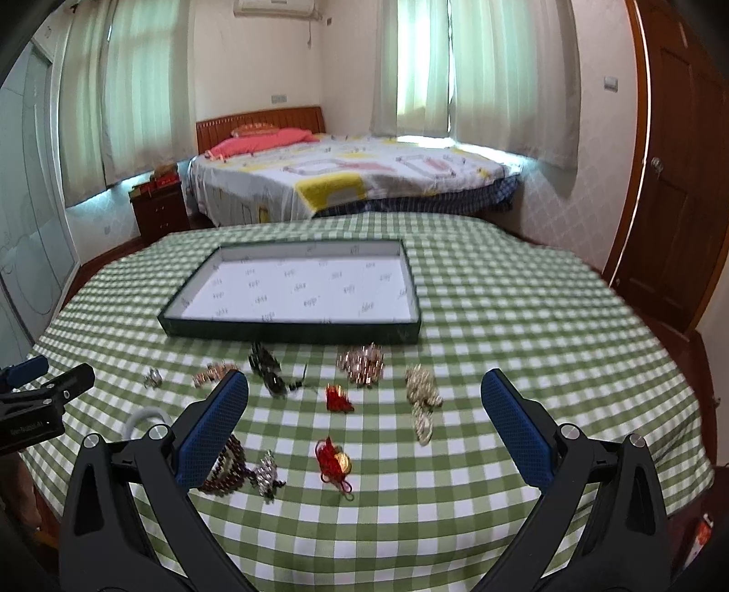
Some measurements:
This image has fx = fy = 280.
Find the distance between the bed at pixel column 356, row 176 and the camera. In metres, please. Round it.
0.78 m

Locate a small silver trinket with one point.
column 154, row 377

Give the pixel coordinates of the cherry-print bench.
I don't see the cherry-print bench anywhere in the frame.

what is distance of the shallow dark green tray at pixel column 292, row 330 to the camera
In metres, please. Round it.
0.29 m

